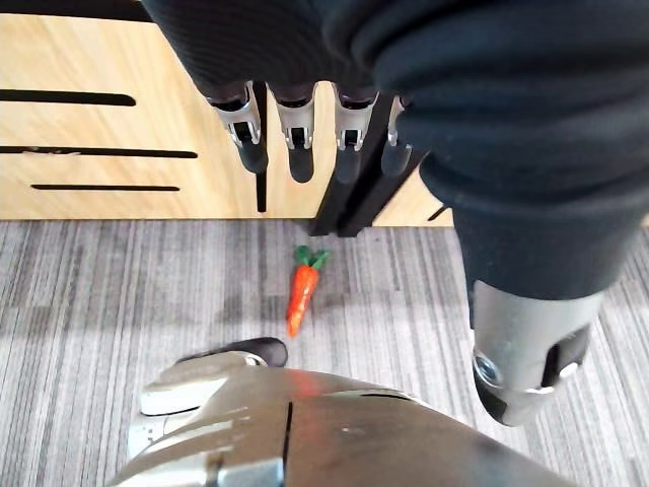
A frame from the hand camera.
Q: I need the depth offset of the surface at (413,357) relative to the surface at (527,413), please. (Unit: mm) A rough figure will do.
A: 587 millimetres
Q: What distance is the loose carrot @ (302,290) from the camera at (mm)? A rough figure will do.
A: 680 millimetres
Q: What's the depth to the surface at (483,375) (mm)? A rough figure will do.
A: 109 millimetres
Q: How far back from the lens is the surface at (145,297) (mm)? A rough figure will do.
A: 622 millimetres
Q: Estimate how far from the lens the surface at (393,80) is. (Unit: mm) A rough figure will do.
A: 61 millimetres
Q: Is the surface at (197,316) nearer than 1500 millimetres to the camera or not? True or false?
A: True
